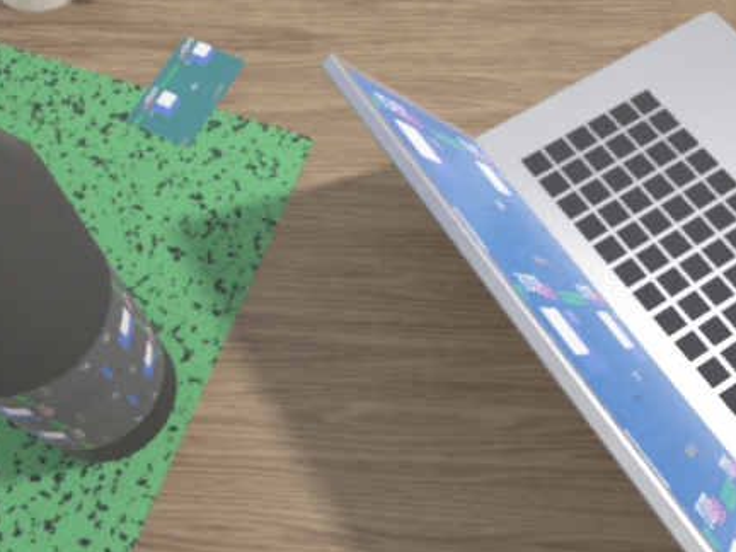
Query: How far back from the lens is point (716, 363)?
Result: 19.8 inches
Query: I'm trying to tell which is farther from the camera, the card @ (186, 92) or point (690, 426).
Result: The card @ (186, 92)
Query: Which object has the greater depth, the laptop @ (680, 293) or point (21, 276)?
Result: The laptop @ (680, 293)
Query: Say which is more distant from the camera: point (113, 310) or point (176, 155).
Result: Point (176, 155)
